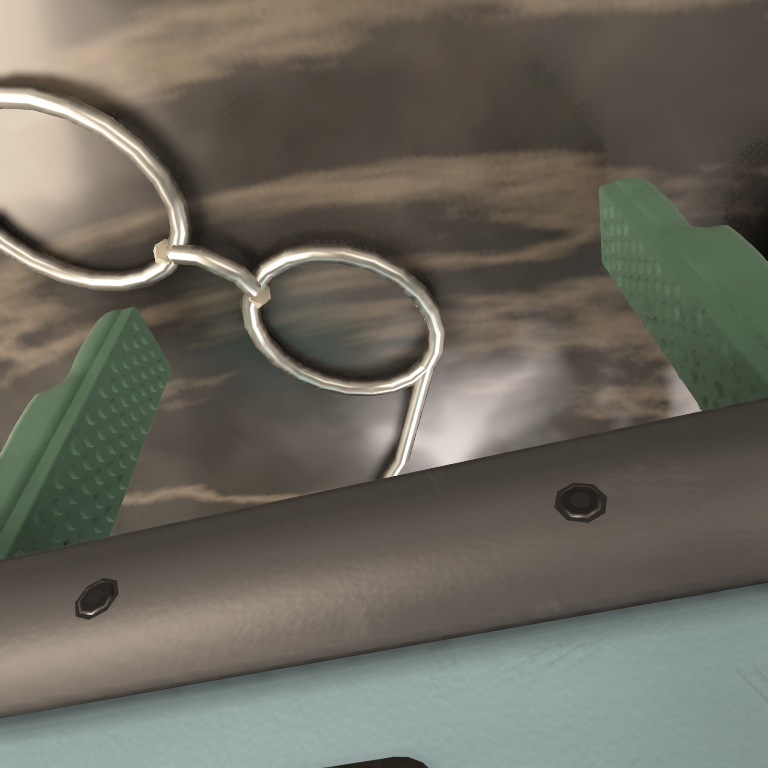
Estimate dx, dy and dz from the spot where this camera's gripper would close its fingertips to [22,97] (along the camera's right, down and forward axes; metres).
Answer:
(-0.069, -0.034, -0.024)

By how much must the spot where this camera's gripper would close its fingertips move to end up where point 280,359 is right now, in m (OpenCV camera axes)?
(-0.025, 0.017, 0.022)

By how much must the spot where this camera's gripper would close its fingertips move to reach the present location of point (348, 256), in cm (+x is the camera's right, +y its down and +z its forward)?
(-0.5, -0.7, 0.0)

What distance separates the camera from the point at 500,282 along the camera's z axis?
0.166 meters

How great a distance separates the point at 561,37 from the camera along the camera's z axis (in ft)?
0.428

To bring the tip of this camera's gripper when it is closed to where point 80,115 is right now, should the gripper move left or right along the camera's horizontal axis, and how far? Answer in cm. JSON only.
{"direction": "left", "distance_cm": 5.8}

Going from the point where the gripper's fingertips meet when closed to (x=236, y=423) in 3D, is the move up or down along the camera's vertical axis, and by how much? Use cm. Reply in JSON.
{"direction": "down", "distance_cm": 3.6}

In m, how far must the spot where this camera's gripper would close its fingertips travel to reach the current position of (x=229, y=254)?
0.037

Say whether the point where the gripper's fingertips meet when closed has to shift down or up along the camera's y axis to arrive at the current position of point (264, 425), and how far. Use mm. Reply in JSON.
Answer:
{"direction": "down", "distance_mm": 37}

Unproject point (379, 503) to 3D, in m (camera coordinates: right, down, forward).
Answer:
(0.000, 0.013, 0.066)

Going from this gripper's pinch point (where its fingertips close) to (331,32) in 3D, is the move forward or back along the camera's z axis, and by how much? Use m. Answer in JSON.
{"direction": "back", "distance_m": 0.022}

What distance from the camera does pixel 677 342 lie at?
4.38 inches

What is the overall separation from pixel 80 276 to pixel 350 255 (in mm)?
67

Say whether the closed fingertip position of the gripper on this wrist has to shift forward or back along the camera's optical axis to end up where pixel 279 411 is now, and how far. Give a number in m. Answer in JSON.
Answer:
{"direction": "forward", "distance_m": 0.040}

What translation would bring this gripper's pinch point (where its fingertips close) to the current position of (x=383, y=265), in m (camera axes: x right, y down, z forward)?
(0.004, -0.005, 0.002)

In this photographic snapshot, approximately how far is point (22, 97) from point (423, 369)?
0.364 ft

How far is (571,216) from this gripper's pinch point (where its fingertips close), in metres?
0.054

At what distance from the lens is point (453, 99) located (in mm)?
137

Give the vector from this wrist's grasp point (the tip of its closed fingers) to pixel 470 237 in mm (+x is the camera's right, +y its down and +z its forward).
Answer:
(26, -13, 7)
